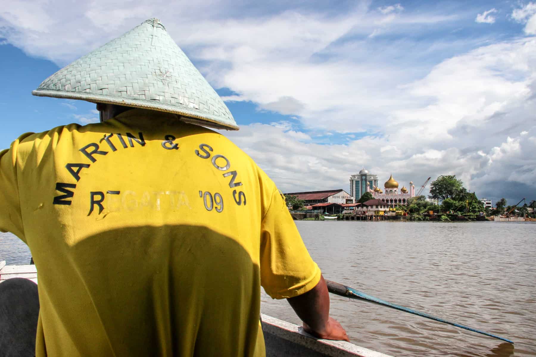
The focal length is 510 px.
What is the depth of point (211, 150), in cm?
179.5
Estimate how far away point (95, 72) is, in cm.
180.2
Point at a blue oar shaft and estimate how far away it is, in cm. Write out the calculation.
Position in the image: (372, 299)
Edge pixels: (326, 283), (512, 342)
Size in the image = sqrt((512 - 326)^2 + (342 - 283)^2) = 195 px
Actual size ≈ 75.0 cm
Depth = focal length * actual size / size in the image = 510 * 75.0 / 195 = 196.2 cm
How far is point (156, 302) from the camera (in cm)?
177.8
